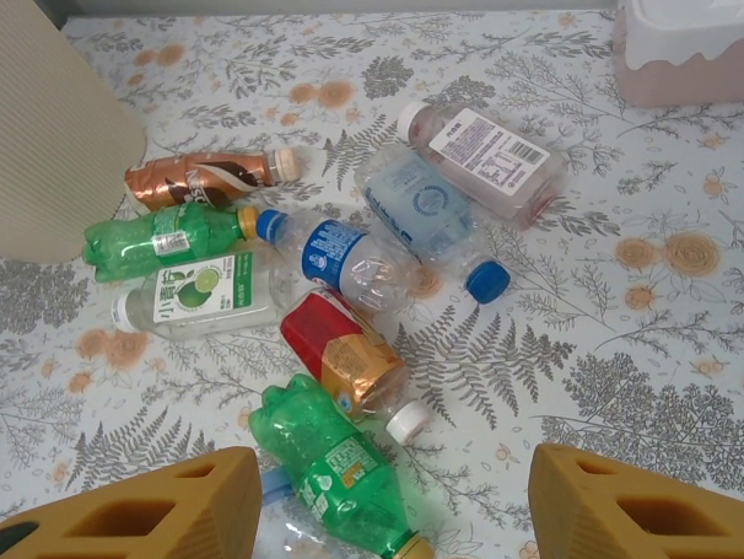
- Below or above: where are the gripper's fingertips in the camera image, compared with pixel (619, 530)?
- In the camera image, the gripper's fingertips are above pixel (619, 530).
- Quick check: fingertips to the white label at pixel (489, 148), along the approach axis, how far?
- The white label at pixel (489, 148): 0.356 m.
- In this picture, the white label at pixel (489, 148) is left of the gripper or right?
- For the white label at pixel (489, 148), it's right.
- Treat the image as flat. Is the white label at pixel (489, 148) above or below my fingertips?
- In the image, the white label at pixel (489, 148) is above the fingertips.
